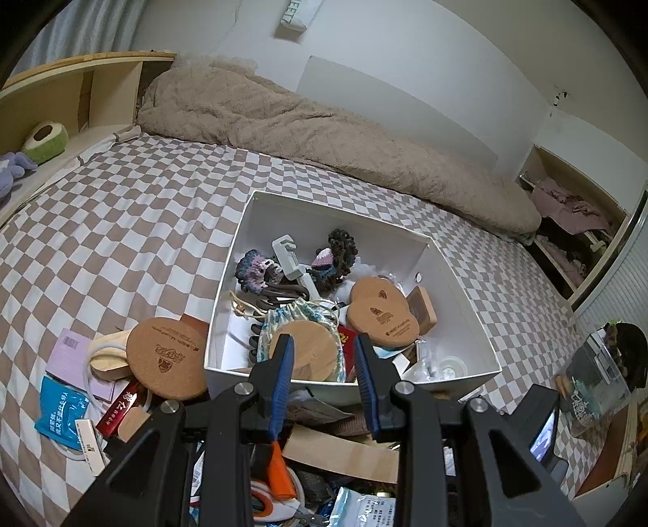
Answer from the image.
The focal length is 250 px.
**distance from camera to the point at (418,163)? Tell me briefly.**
The depth is 81.8 centimeters.

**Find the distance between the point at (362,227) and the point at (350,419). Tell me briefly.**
It comes to 27.9 centimeters.

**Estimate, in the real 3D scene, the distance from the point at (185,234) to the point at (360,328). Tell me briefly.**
Just about 31.8 centimeters.

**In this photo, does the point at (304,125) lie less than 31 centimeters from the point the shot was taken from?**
nope

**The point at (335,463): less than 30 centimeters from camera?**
yep

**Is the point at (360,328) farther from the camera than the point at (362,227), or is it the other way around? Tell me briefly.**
The point at (362,227) is further away.

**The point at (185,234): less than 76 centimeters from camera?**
yep

